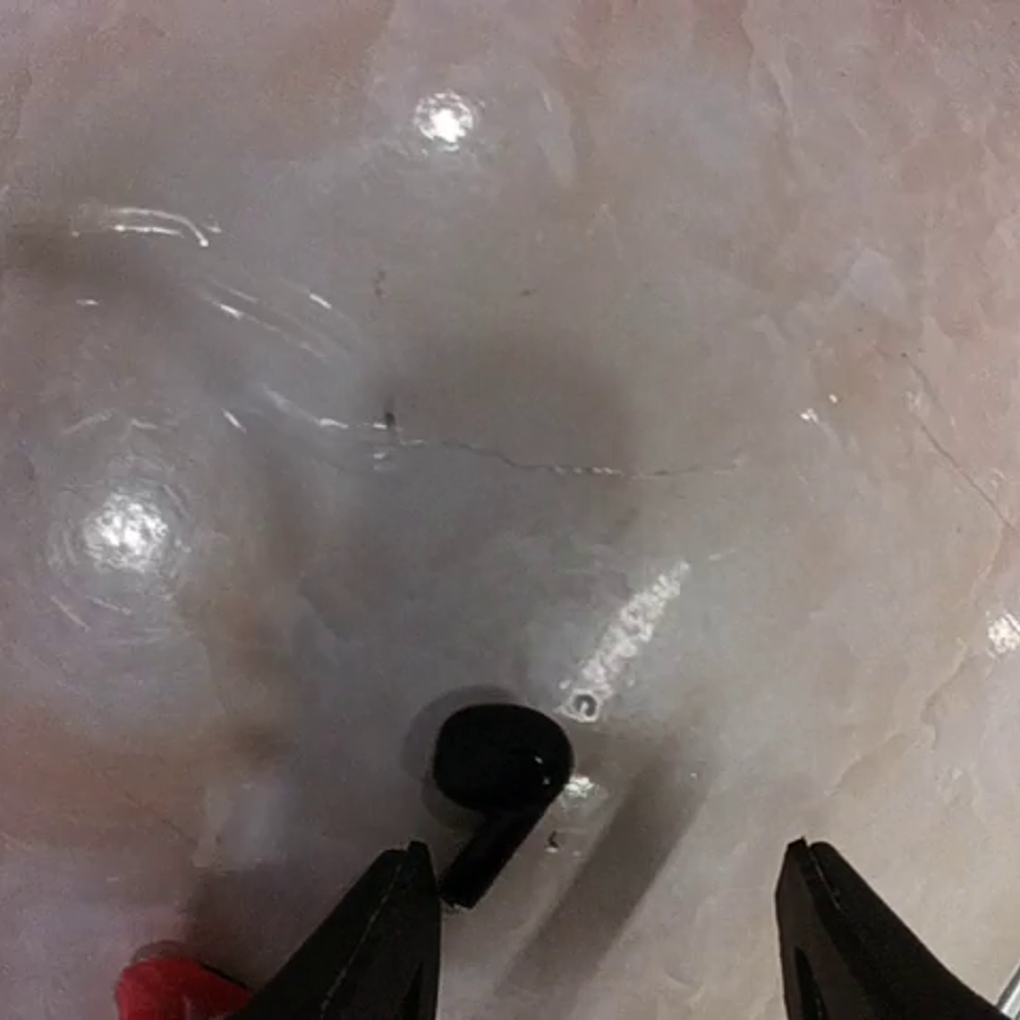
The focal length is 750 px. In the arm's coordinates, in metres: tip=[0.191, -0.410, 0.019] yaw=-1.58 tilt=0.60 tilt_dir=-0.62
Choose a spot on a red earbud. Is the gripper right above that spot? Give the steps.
Red earbud: pixel (183, 987)
Where the gripper would land: (574, 848)
Gap right in the picture ≈ -0.060 m
Gap up in the picture ≈ -0.013 m
Picture right, in the arm's axes = (cos(yaw), sin(yaw)) = (cos(-1.58), sin(-1.58)) = (-0.009, -1.000)
Picture up, in the arm's axes = (-sin(yaw), cos(yaw)) = (1.000, -0.009)
Move = gap right × picture right + gap up × picture up = -0.060 × (-0.009, -1.000) + (-0.013) × (1.000, -0.009) = (-0.012, 0.060) m
New position = tip + move = (0.191, -0.410) + (-0.012, 0.060) = (0.179, -0.350) m
Distance to move = √((-0.012)² + 0.060²) = 0.061 m
Lined up (within 0.02 m)? 0.061 ≥ 0.02, so no
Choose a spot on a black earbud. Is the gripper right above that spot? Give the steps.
Black earbud: pixel (500, 766)
Where the gripper would land: (574, 848)
Gap right in the picture ≈ -0.012 m
Gap up in the picture ≈ 0.016 m
Picture right, in the arm's axes = (cos(yaw), sin(yaw)) = (cos(-1.58), sin(-1.58)) = (-0.009, -1.000)
Picture up, in the arm's axes = (-sin(yaw), cos(yaw)) = (1.000, -0.009)
Move = gap right × picture right + gap up × picture up = -0.012 × (-0.009, -1.000) + 0.016 × (1.000, -0.009) = (0.016, 0.012) m
New position = tip + move = (0.191, -0.410) + (0.016, 0.012) = (0.207, -0.398) m
Distance to move = √(0.016² + 0.012²) = 0.02000 m
Lined up (within 0.02 m)? 0.02000 ≥ 0.02, so no
